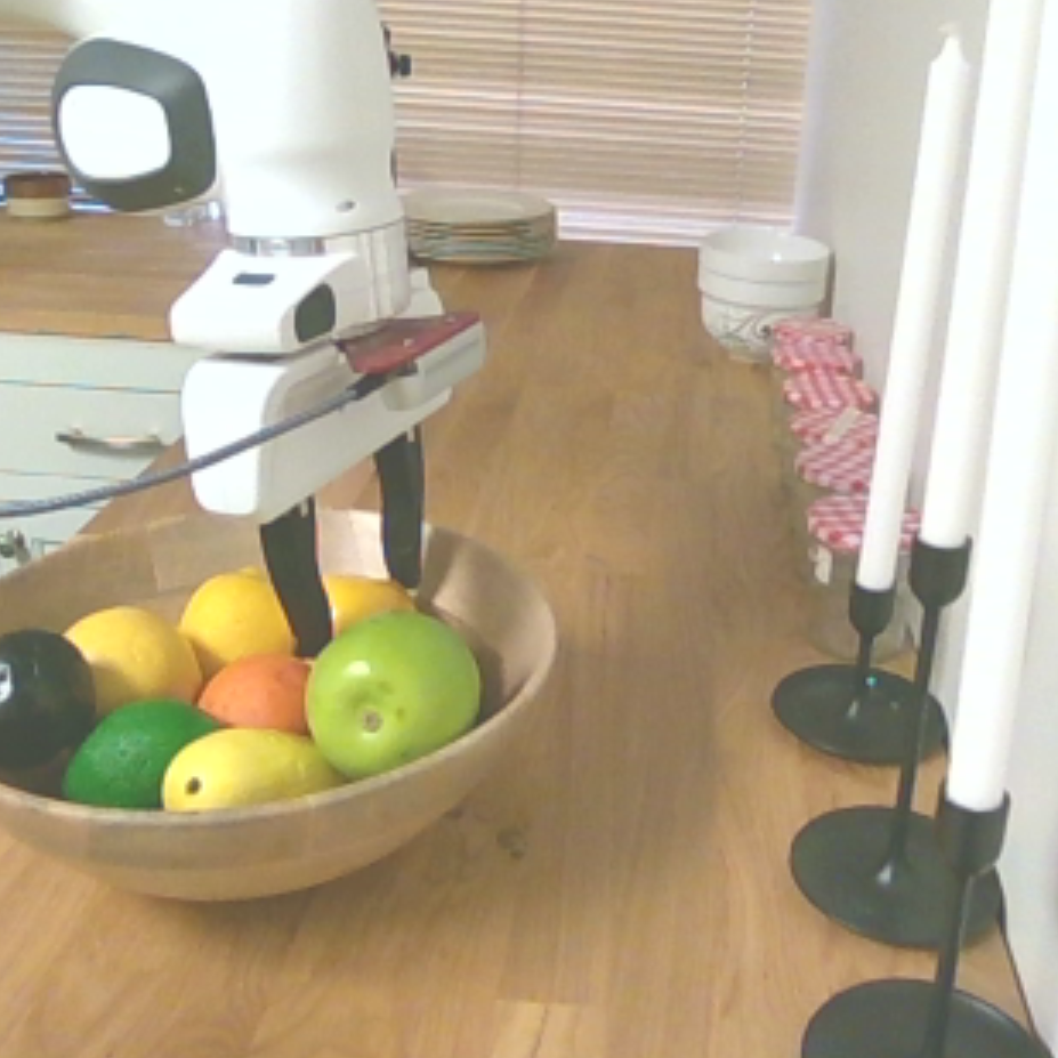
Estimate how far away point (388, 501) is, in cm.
75.9
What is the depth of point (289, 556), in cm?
67.0
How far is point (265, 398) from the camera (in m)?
0.607
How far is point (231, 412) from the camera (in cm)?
60.8
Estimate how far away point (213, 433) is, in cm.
61.3
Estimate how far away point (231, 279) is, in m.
0.636
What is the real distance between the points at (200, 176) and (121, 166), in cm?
4.0
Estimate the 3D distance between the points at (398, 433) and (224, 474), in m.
0.142
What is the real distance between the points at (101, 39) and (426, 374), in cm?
23.8
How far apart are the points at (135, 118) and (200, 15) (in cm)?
5.7
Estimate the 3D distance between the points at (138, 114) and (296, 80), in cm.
8.1
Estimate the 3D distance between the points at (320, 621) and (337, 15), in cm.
29.8
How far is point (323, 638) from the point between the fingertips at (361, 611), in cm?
5.1
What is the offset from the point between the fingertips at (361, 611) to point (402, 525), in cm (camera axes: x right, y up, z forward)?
2.0, 4.5, 2.2
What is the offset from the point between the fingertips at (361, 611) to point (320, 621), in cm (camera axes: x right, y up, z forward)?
-1.2, 0.3, -5.4
